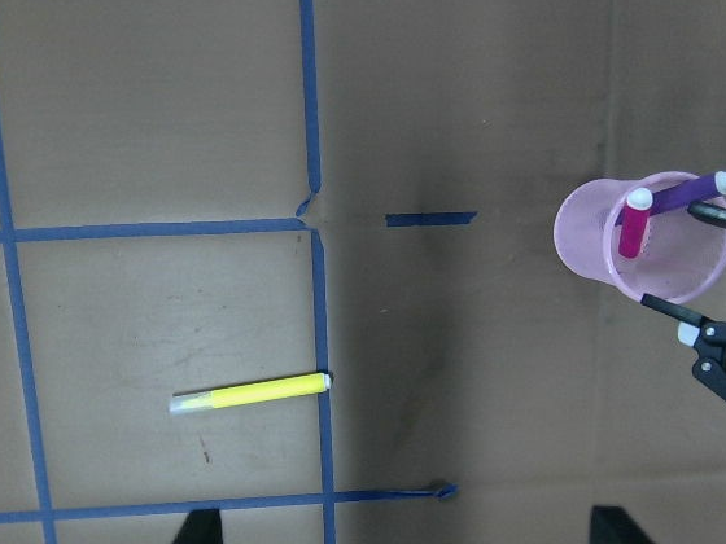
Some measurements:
How far to the side of the end effector does the pink pen lie? Answer: right by 163 mm
Compute the distance between the fingertips and the pink cup. Answer: 370 mm
What distance along the pointing axis separates the jaws from the pink pen? Answer: 230 mm
